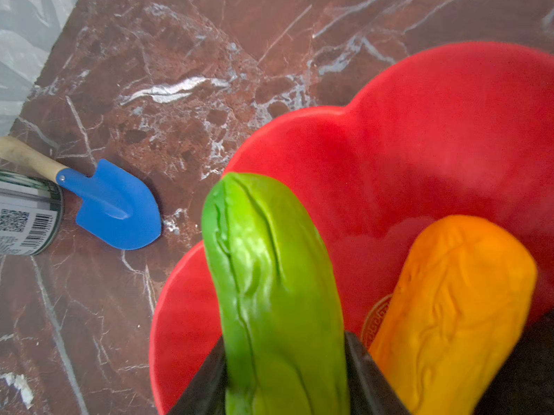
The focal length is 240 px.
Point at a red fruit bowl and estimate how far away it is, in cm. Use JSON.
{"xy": [484, 130], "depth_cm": 10.4}
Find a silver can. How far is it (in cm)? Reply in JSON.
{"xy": [11, 204], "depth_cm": 20.1}
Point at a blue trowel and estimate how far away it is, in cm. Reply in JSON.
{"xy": [118, 213], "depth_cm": 20.4}
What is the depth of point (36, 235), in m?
0.22
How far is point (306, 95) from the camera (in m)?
0.17
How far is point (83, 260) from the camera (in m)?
0.21
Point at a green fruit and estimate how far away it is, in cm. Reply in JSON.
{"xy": [270, 265], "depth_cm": 6.7}
